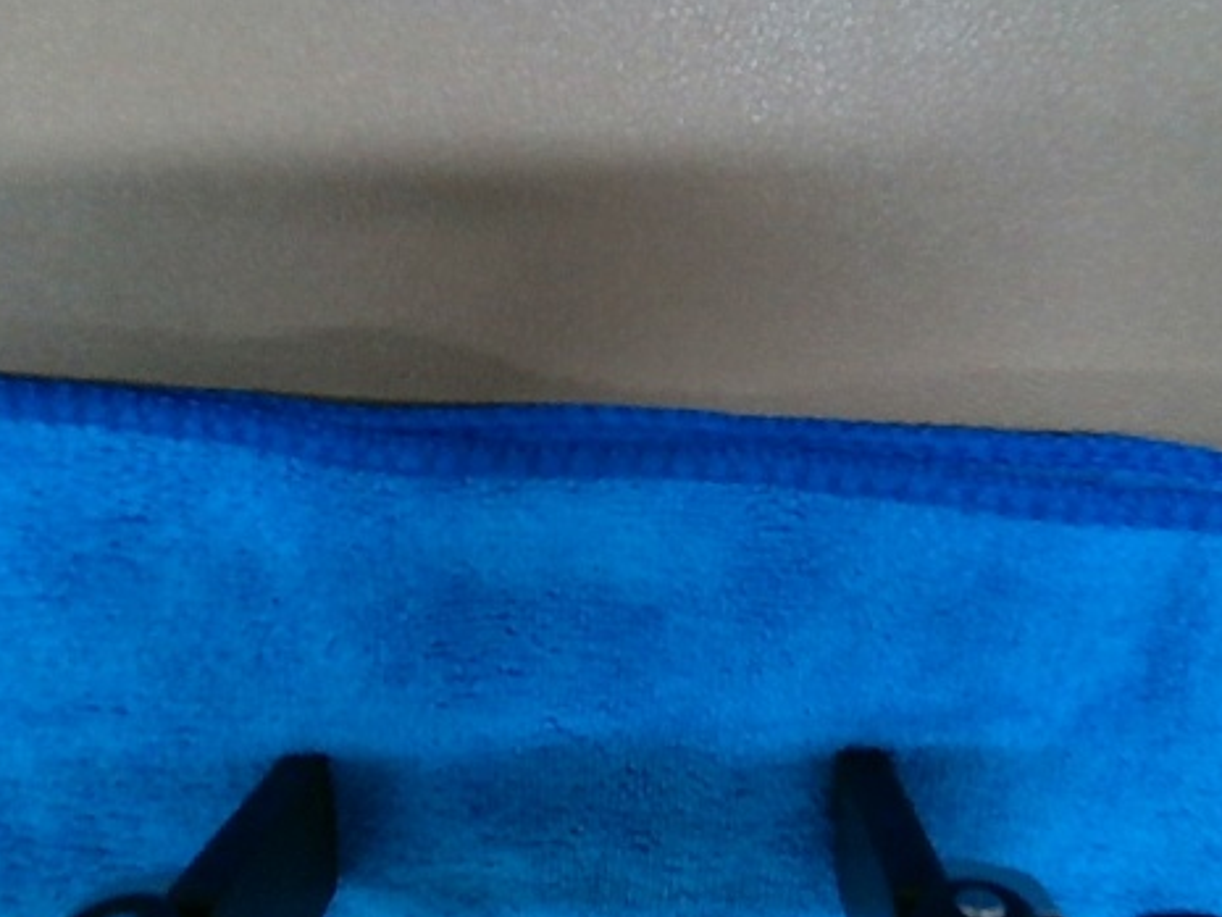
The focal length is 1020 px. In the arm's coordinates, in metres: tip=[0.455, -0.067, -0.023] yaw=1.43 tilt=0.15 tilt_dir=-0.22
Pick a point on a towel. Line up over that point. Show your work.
Towel: at (668, 647)
Spot straight below the gripper: (580, 784)
Error right in the image: about 0.014 m
Error up in the image: about 0.034 m
Image right, in the arm's axes = (cos(yaw), sin(yaw)) = (cos(1.43), sin(1.43)) = (0.140, 0.990)
Image up, in the arm's axes = (-sin(yaw), cos(yaw)) = (-0.990, 0.140)
Move = error right * image right + error up * image up = 0.014 * (0.140, 0.990) + 0.034 * (-0.990, 0.140) = (-0.032, 0.019) m
Goal = tip + move = (0.455, -0.067) + (-0.032, 0.019) = (0.423, -0.048) m
Distance to move = sqrt((-0.032)^2 + 0.019^2) = 0.037 m
Lined up before the move (within 0.02 m)? 0.037 >= 0.02, so no
